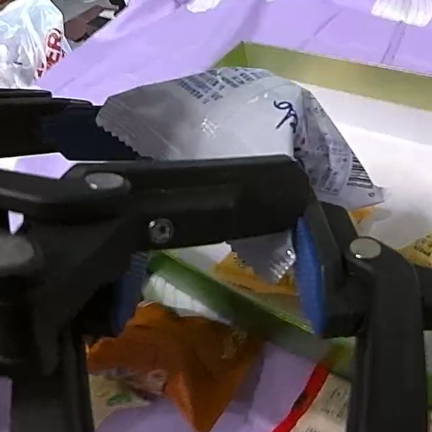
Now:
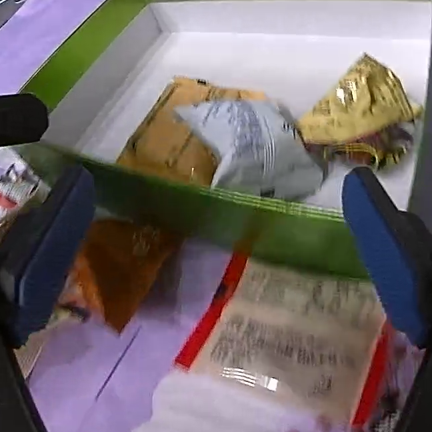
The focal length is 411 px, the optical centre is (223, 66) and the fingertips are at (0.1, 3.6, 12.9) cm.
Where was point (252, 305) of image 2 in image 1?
[331, 420]
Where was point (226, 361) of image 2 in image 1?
out of view
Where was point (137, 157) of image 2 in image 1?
[234, 268]
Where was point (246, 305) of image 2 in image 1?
[325, 419]
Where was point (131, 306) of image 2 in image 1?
[217, 411]
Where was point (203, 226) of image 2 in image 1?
[289, 337]
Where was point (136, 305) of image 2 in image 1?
[221, 410]
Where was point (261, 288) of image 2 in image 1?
[340, 404]
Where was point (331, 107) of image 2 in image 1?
out of view
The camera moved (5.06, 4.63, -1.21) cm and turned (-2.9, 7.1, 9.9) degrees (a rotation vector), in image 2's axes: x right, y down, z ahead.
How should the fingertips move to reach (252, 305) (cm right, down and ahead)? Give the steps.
In image 1: (331, 420)
Lens distortion: too large to triangulate
Estimated depth ≈ 17.2 cm
Right of the camera ≈ 1.4 cm
Down from the camera ≈ 11.4 cm
Offset = (right, down, depth) − fingertips = (1.4, 11.4, 17.2) − (0.1, 3.6, 12.9) = (1.3, 7.8, 4.3) cm
If I closed now, would that point be between the fingertips? no
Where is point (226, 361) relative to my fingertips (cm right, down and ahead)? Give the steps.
In image 1: out of view, so can't triangulate
Estimated depth ≈ 15.0 cm
Right of the camera ≈ 0.1 cm
Down from the camera ≈ 13.3 cm
Offset = (right, down, depth) − fingertips = (0.1, 13.3, 15.0) − (0.1, 3.6, 12.9) = (0.0, 9.7, 2.1) cm
If I closed now, would that point be between the fingertips? no
